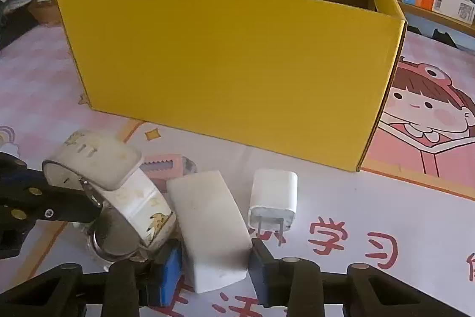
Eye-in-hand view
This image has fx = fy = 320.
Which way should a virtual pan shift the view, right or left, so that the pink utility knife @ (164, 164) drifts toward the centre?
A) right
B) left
B)
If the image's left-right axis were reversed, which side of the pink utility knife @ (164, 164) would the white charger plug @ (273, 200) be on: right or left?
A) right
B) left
B)
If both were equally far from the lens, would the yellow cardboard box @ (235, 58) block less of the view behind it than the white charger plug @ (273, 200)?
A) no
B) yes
A)
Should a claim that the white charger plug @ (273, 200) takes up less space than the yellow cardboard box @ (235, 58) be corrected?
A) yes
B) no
B)
